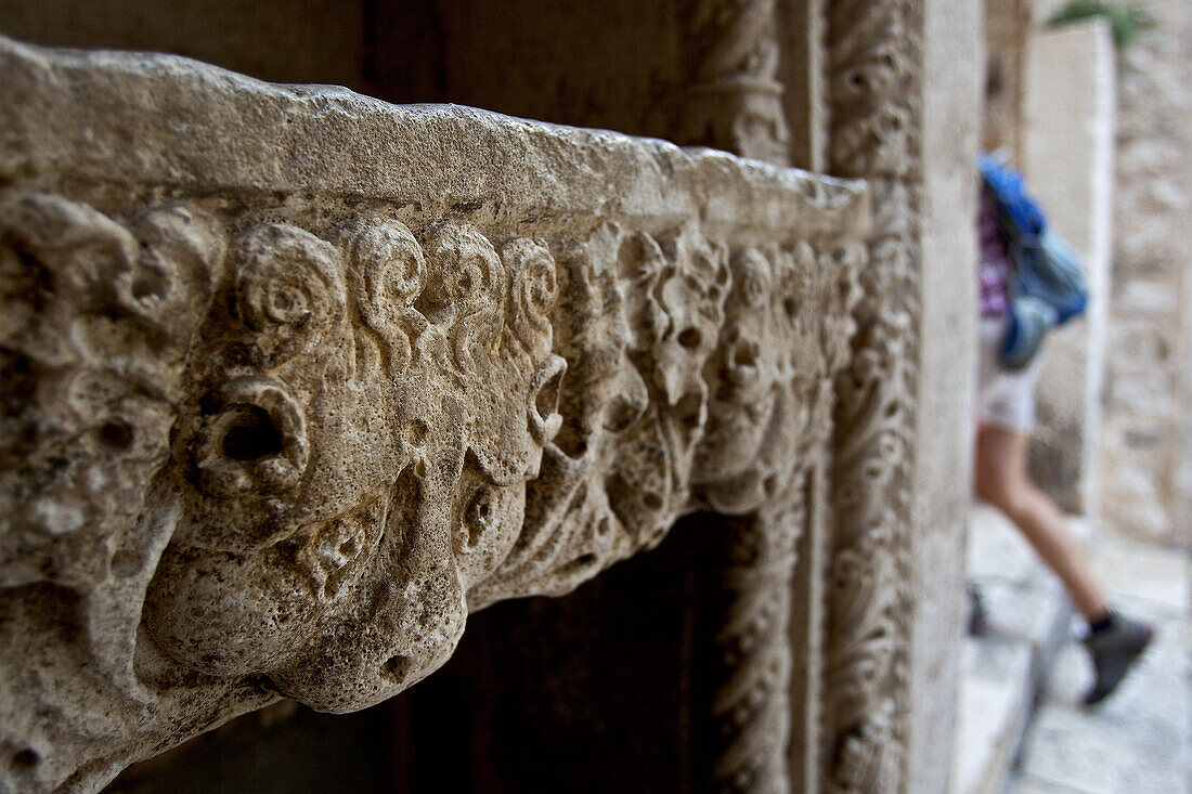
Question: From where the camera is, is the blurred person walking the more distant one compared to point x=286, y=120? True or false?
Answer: true

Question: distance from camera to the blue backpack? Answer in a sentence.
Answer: The camera is separated from the blue backpack by 2.90 m.

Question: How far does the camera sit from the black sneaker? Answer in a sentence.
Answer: Measured from the camera, the black sneaker is 3.24 m away.

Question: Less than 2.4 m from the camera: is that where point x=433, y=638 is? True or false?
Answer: true

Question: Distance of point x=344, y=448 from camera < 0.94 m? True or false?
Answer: false

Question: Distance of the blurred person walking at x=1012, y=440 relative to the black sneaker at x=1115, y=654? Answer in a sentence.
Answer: Taking depth into account, the black sneaker at x=1115, y=654 and the blurred person walking at x=1012, y=440 are 0.65 m apart.

